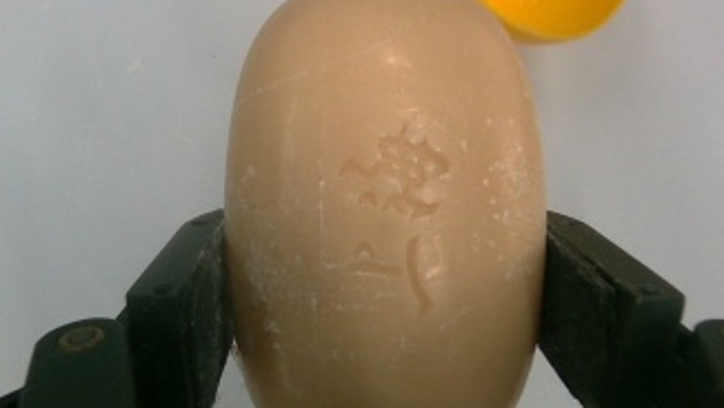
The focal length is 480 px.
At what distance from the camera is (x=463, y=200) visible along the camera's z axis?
0.077m

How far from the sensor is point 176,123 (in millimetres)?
177

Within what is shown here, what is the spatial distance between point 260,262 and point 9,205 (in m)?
0.142

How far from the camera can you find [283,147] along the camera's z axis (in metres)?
0.077

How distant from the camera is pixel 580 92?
19.5cm

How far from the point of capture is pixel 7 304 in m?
0.165

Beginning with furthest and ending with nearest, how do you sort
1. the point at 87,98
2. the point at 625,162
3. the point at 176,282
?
the point at 625,162
the point at 87,98
the point at 176,282

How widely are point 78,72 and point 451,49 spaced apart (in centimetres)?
15.3

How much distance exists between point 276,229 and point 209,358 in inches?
0.92

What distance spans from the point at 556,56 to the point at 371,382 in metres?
0.165

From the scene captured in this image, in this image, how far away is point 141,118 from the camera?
17.5cm

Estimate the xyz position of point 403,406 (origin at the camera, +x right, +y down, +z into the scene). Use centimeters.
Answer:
(0.7, 3.3, 7.7)

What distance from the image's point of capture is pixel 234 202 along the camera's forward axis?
82 millimetres

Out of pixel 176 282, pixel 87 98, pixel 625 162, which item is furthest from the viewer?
pixel 625 162

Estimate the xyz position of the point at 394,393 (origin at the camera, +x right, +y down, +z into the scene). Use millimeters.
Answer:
(5, 31, 77)

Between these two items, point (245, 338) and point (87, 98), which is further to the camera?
point (87, 98)

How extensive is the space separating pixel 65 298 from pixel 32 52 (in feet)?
0.299

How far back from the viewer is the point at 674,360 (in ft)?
0.226

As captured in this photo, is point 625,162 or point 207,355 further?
point 625,162

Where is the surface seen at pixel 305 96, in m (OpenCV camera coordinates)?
(-0.009, -0.017, 0.077)

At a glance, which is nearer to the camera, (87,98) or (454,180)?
(454,180)

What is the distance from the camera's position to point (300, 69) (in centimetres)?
7.8

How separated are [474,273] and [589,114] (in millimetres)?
146
